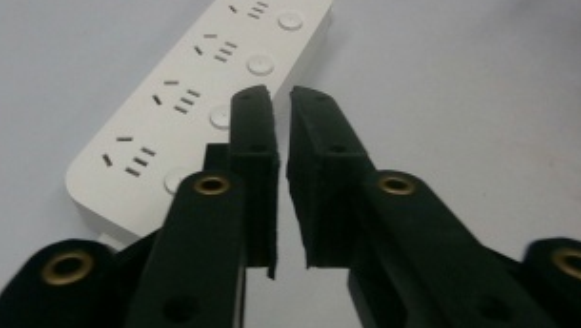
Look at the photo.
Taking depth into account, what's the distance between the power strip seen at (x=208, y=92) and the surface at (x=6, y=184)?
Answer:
Just about 4.7 in.
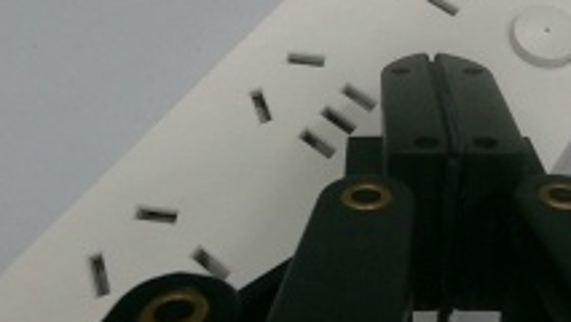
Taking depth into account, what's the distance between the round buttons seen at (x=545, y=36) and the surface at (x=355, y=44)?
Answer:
Just about 1.6 in.
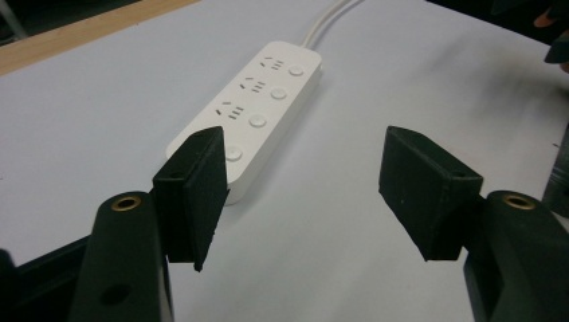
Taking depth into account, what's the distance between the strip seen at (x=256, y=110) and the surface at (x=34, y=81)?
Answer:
Just about 10.6 in.
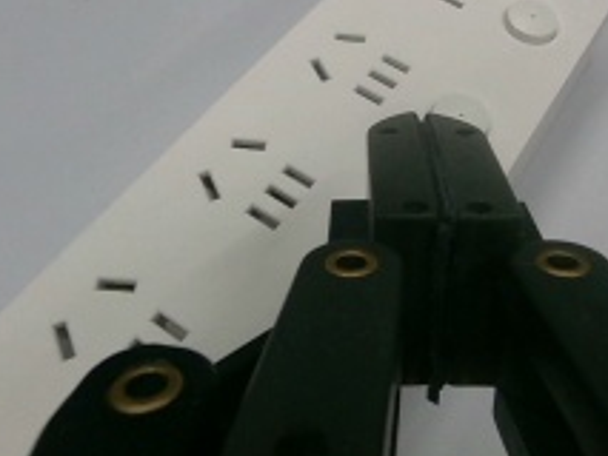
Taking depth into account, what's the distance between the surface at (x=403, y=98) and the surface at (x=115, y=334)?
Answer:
Just about 3.4 in.
